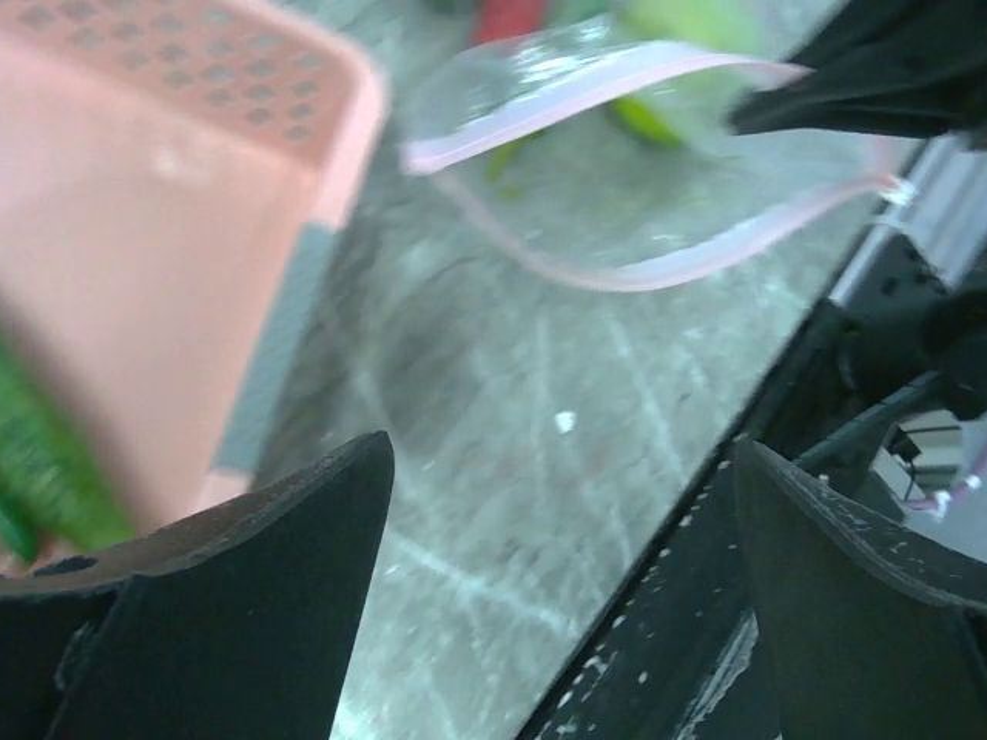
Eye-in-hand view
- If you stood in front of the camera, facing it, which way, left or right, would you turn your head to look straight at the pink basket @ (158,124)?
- Right.
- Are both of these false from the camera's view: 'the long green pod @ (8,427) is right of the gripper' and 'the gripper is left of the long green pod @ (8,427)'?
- Yes.
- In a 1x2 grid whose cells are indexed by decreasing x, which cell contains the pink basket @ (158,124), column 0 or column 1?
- Column 1.
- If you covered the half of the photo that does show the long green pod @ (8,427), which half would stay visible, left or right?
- Right.
